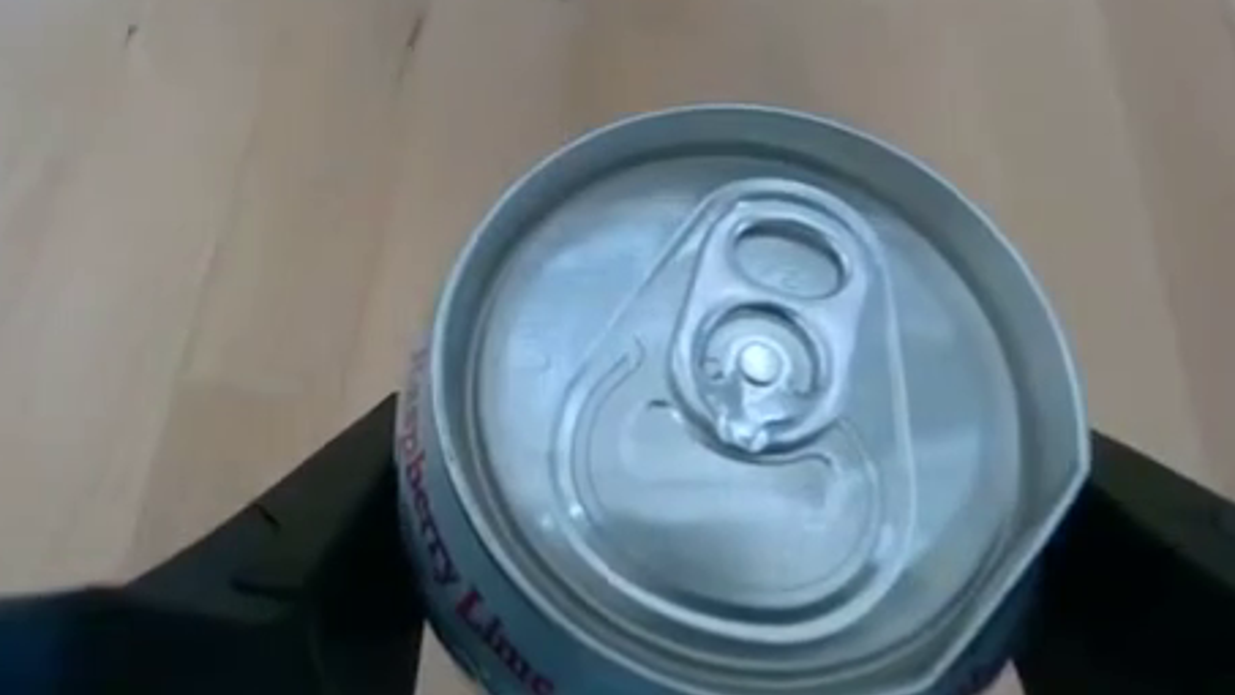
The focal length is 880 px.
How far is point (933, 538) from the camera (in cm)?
7.7
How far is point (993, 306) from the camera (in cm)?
8.8
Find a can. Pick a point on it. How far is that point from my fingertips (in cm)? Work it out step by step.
Where the fingertips would meet: at (691, 445), depth ≈ 10.9 cm
Can: at (745, 415), depth ≈ 7.8 cm
Forward = object depth - fingertip depth = 7.8 - 10.9 = -3.1 cm
Right of the fingertips ≈ 0.2 cm
Down from the fingertips ≈ -0.8 cm
Total distance = sqrt(forward^2 + right^2 + down^2) = sqrt((-3.1)^2 + 0.2^2 + (-0.8)^2) = 3.2 cm
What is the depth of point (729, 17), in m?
0.29
